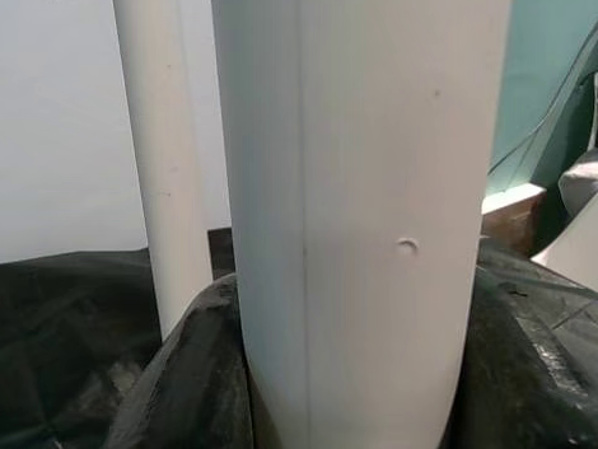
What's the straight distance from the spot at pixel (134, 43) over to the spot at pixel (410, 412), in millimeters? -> 261 mm
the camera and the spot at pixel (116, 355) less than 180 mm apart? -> no
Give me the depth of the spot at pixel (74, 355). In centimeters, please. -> 45.6 cm
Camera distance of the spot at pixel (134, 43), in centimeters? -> 27.5 cm
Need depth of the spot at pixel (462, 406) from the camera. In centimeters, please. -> 7.2 cm
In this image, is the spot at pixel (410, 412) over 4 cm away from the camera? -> yes
